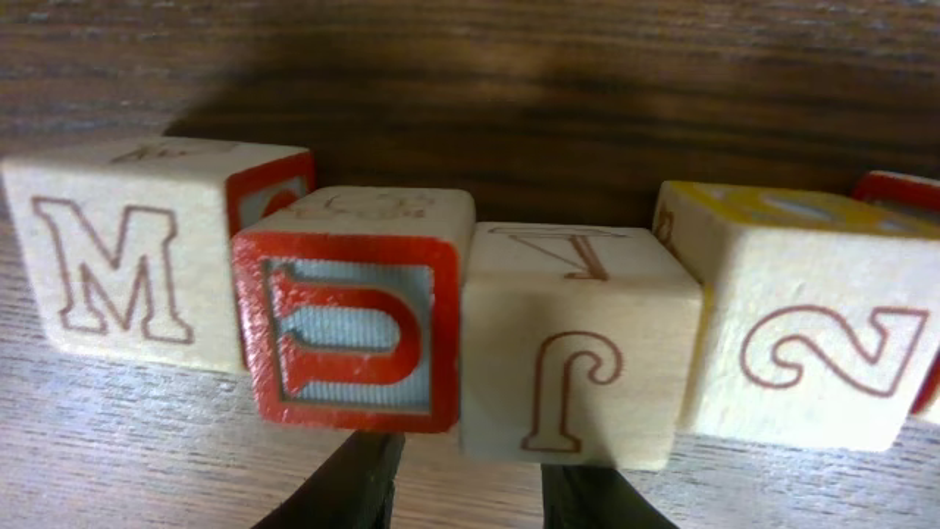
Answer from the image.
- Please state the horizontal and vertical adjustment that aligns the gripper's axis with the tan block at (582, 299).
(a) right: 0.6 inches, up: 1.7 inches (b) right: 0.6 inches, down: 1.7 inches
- a
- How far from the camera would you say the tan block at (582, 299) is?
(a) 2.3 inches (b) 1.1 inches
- a
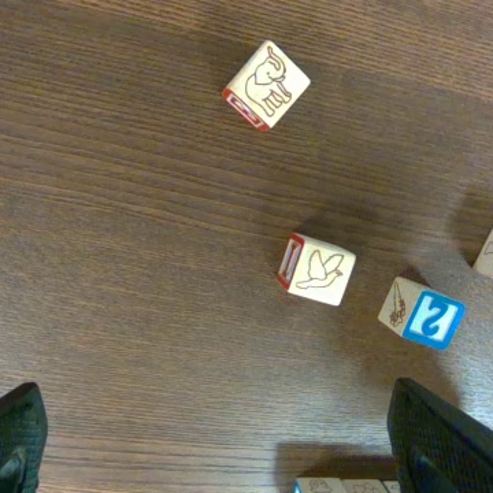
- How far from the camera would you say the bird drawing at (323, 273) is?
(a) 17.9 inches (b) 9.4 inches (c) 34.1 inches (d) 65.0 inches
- b
